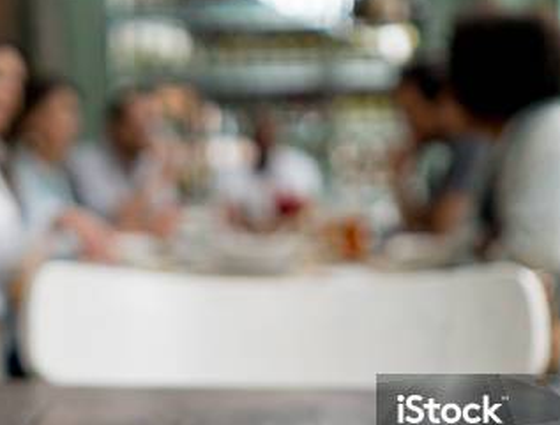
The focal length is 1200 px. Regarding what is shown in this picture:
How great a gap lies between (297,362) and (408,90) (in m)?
3.88

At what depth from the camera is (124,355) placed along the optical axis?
5.67ft

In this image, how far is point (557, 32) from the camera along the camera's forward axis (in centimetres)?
331

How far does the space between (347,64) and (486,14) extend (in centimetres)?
592

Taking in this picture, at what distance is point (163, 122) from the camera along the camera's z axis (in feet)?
20.6

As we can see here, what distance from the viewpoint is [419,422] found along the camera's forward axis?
80 centimetres

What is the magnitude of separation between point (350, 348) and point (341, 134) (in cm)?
768

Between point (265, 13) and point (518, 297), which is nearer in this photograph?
point (518, 297)

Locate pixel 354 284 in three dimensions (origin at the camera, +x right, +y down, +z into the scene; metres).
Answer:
(0.11, 0.10, 1.73)

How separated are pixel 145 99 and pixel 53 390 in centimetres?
438

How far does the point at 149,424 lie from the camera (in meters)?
1.10

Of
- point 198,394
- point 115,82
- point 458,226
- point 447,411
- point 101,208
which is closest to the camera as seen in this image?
point 447,411

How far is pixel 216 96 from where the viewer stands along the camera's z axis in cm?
921

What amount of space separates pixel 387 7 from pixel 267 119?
1.94 metres

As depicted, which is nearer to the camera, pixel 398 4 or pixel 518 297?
pixel 518 297

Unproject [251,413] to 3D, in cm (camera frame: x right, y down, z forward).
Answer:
(-3, 20, 116)

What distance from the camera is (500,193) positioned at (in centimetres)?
325

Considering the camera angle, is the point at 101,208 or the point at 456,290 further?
the point at 101,208

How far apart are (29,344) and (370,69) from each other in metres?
7.82

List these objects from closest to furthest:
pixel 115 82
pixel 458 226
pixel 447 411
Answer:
pixel 447 411, pixel 458 226, pixel 115 82

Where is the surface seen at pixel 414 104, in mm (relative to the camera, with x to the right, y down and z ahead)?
(609, -487, 5495)

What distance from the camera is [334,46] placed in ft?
30.6

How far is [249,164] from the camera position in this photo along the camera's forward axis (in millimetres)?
8624
